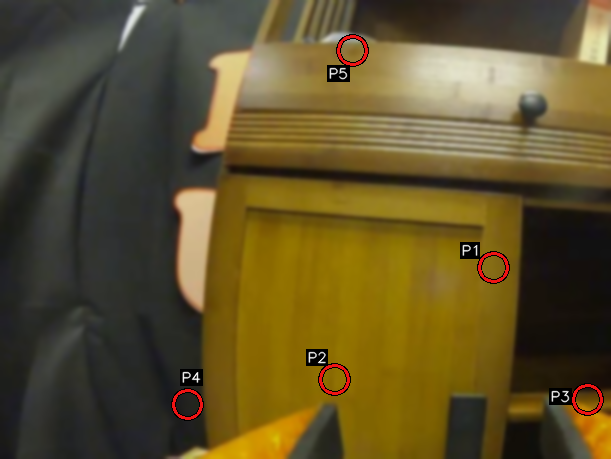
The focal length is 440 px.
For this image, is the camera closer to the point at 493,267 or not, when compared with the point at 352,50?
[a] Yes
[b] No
a
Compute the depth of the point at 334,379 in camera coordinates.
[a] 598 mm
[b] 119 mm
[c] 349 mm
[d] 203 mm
c
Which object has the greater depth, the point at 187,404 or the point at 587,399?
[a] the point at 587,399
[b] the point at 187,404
b
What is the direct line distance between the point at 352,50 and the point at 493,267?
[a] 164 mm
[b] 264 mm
b
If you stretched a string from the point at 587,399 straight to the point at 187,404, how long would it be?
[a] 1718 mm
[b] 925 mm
b
